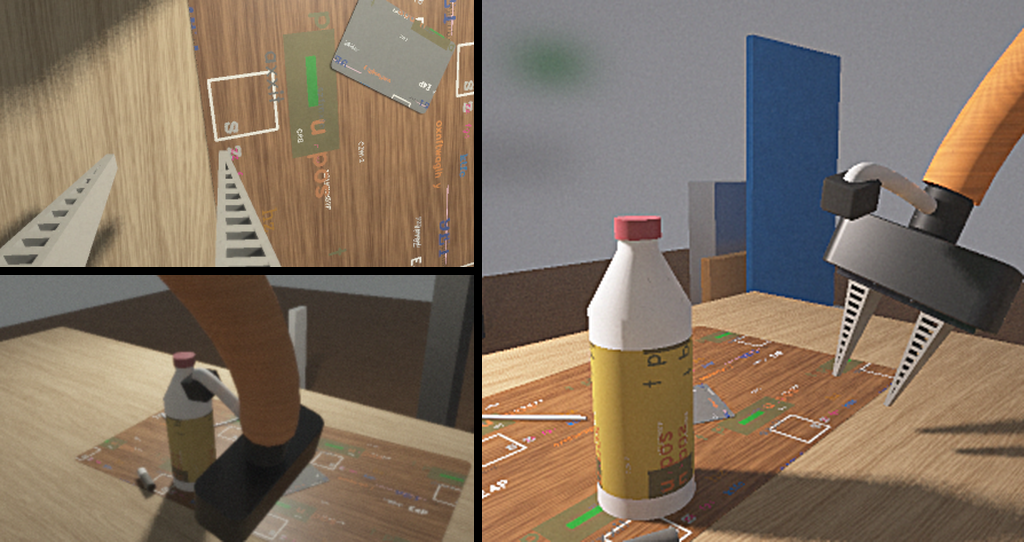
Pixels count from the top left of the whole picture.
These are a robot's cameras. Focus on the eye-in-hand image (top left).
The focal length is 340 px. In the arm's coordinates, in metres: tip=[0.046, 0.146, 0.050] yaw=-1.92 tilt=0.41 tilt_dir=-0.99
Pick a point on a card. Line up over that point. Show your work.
Card: at (393, 53)
Where the gripper would land: (160, 137)
Offset right in the picture ≈ 0.157 m
Offset up in the picture ≈ 0.043 m
Picture right, in the arm's axes = (cos(yaw), sin(yaw)) = (cos(-1.92), sin(-1.92)) = (-0.342, -0.940)
Picture up, in the arm's axes = (-sin(yaw), cos(yaw)) = (0.940, -0.342)
Move = offset right * picture right + offset up * picture up = 0.157 * (-0.342, -0.940) + 0.043 * (0.940, -0.342) = (-0.013, -0.162) m
New position = tip + move = (0.046, 0.146) + (-0.013, -0.162) = (0.033, -0.016) m
Length of the move = sqrt((-0.013)^2 + (-0.162)^2) = 0.163 m
Lined up before the move (within 0.02 m)? 0.163 >= 0.02, so no
